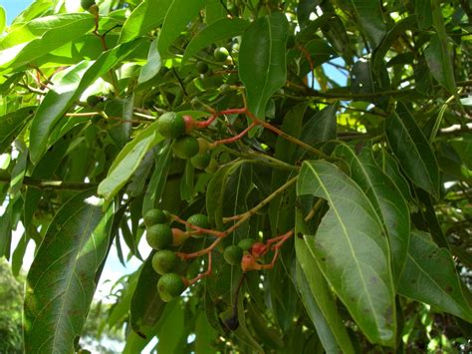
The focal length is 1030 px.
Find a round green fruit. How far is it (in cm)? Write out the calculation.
Position in the image: (171, 125)
Edge pixels: (157, 122), (184, 128)
Apparent span = √((184 - 157)² + (128 - 122)²) = 28 px
Physical span ≈ 1.2 cm
Depth = focal length × physical span / apparent span = 1030 × 1.2 / 28 = 44.1 cm
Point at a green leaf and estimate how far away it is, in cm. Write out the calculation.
Position in the image: (353, 250)
Edge pixels: (319, 161), (390, 346)
Apparent span = √((390 - 319)² + (346 - 161)²) = 198 px
Physical span ≈ 8.0 cm
Depth = focal length × physical span / apparent span = 1030 × 8.0 / 198 = 41.6 cm
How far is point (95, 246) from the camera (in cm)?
54.9
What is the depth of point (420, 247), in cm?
47.7
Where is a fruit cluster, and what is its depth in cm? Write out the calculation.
Position in the image: (196, 230)
Edge pixels: (148, 244), (277, 252)
Apparent span = √((277 - 148)² + (252 - 244)²) = 129 px
Physical span ≈ 6.2 cm
Depth = focal length × physical span / apparent span = 1030 × 6.2 / 129 = 49.5 cm
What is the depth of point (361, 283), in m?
0.397
